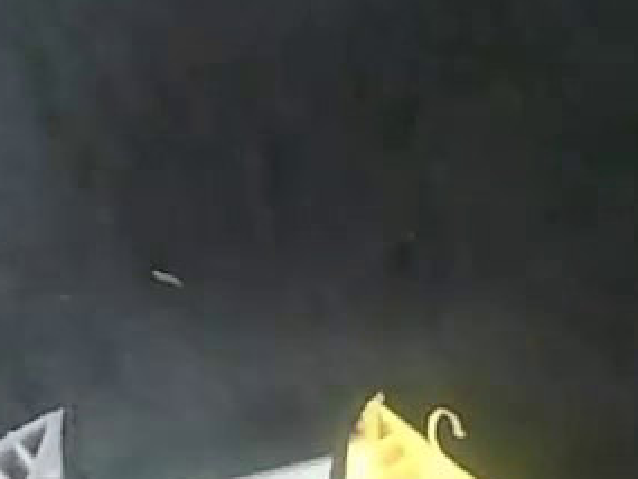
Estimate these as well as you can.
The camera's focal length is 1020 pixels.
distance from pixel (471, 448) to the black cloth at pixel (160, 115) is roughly 2.7 inches
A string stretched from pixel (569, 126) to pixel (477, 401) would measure 1.7 inches.
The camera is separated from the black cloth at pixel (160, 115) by 6.0 inches.
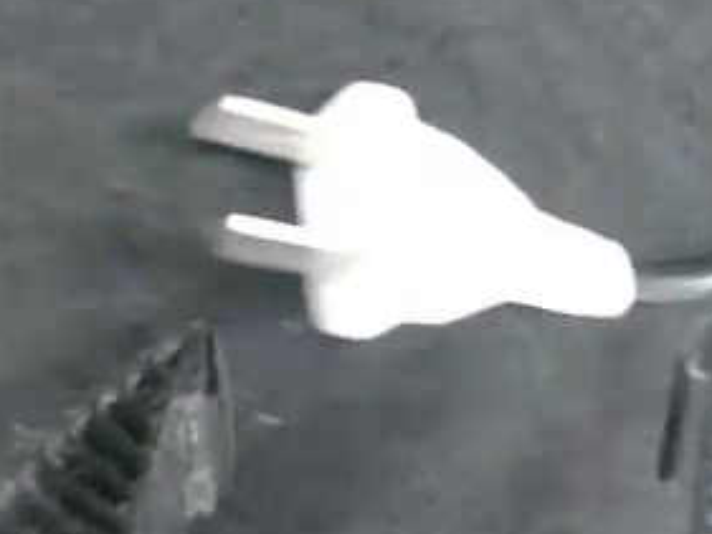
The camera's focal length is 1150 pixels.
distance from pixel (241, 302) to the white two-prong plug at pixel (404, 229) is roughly 0.8 inches
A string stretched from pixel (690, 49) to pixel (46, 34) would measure 3.0 inches.
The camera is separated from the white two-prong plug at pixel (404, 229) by 4.8 inches.
